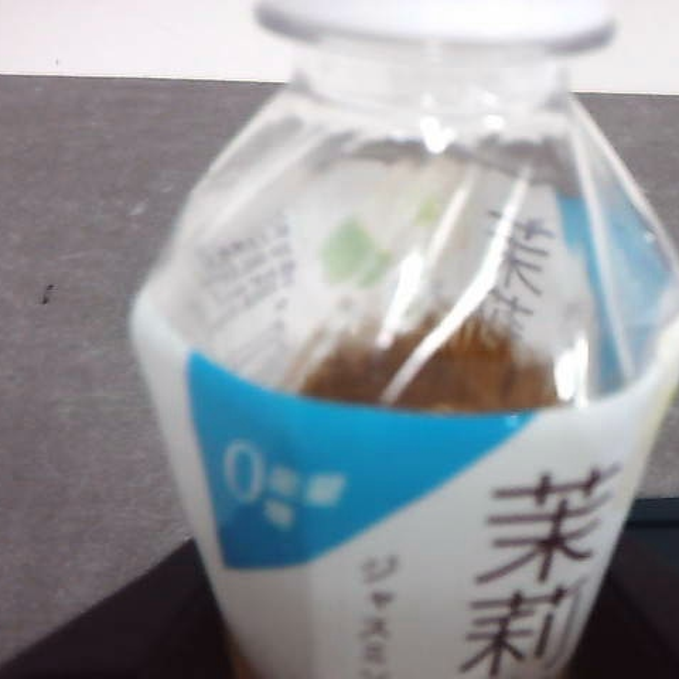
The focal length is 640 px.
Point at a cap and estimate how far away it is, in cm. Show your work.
Position in the image: (559, 24)
Edges: (265, 26), (611, 26)
Span in the image = 611 - 265 = 346 px
Physical span ≈ 28.3 cm
Depth = focal length * physical span / span in the image = 640 * 28.3 / 346 = 52.3 cm
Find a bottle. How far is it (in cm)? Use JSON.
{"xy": [415, 318], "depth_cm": 22.0}
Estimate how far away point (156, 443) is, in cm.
26.2
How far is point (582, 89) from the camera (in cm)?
57.2
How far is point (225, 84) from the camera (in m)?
0.532
